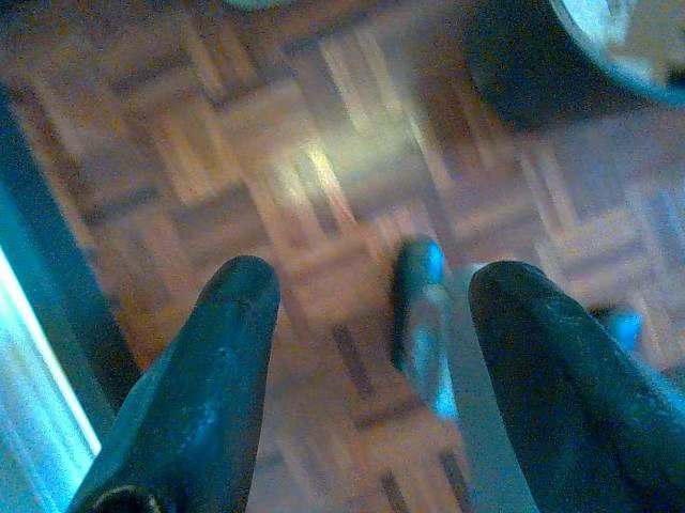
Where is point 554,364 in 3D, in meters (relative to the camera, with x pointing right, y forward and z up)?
(0.032, 0.066, -0.016)

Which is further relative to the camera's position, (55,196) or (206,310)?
(55,196)

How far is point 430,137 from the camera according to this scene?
60.4 centimetres

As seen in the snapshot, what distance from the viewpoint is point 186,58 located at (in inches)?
23.70

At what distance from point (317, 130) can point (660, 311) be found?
0.561 metres

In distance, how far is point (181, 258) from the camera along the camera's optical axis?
0.634m

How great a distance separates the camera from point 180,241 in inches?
24.86

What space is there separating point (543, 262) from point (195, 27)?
23.35 inches

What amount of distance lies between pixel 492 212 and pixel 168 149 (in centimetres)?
47.1

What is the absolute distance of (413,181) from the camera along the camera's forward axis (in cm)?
61.2

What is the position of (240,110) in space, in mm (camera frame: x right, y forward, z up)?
(-147, 607, 208)

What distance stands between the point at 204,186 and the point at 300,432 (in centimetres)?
39.0

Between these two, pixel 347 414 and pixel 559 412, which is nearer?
pixel 559 412

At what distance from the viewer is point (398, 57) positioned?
1.936 feet

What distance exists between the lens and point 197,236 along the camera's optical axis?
2.066 ft

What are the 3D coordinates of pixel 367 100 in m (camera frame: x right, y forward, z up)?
(0.032, 0.601, 0.219)

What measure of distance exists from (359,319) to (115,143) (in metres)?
0.432

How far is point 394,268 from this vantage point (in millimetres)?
620

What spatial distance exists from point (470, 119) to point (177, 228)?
1.454ft

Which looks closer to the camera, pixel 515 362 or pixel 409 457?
pixel 515 362

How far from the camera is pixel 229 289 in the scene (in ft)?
0.258
